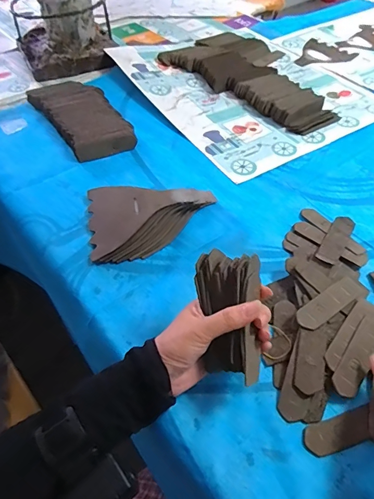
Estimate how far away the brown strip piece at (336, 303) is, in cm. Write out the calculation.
Opposite edges: (298, 323), (359, 284)
Actual span ≈ 7.9 cm
Apparent span = sqrt((359 - 298)^2 + (323 - 284)^2) = 72 px
Focal length ≈ 380 px
Depth = focal length * actual span / apparent span = 380 * 7.9 / 72 = 41.7 cm
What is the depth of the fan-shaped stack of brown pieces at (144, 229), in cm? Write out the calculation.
Opposite edges: (87, 199), (216, 199)
Actual span ≈ 16.7 cm
Apparent span = 216 - 87 = 129 px
Depth = focal length * actual span / apparent span = 380 * 16.7 / 129 = 49.2 cm
